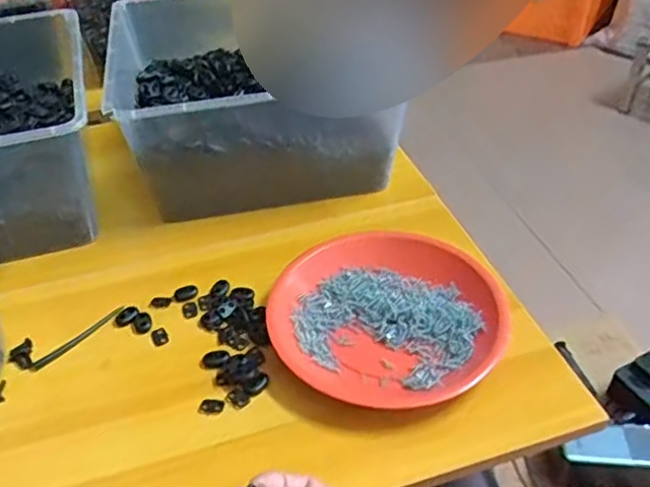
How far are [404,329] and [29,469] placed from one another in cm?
30.6

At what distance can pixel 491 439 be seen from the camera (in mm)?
477

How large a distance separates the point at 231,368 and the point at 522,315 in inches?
9.60

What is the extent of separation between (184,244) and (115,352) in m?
0.166

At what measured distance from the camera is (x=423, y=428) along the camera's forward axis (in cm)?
48.1

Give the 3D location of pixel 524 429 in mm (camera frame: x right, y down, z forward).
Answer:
(148, 138, 479)

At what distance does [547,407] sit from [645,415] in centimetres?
36.6

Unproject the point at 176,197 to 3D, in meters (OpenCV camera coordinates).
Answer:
(-0.158, -0.049, 0.688)

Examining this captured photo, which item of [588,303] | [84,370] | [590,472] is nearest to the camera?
[84,370]

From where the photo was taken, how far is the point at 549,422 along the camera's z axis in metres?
0.481

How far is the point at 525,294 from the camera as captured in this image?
1450 mm

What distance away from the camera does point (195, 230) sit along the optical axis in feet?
2.251

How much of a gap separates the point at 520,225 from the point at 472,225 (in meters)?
0.193

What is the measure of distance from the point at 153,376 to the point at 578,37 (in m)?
2.229

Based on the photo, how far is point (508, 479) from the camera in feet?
2.403

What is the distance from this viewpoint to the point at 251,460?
478 millimetres

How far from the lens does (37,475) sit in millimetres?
471

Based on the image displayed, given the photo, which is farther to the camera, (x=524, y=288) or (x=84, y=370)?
(x=524, y=288)

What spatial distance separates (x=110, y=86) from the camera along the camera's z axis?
62.9 centimetres

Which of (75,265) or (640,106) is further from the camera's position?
(640,106)

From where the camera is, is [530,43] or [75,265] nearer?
[75,265]

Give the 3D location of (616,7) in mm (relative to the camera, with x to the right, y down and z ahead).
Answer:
(1028, -831, 2278)

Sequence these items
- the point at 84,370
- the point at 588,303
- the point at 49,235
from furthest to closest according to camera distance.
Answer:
the point at 588,303 > the point at 49,235 > the point at 84,370
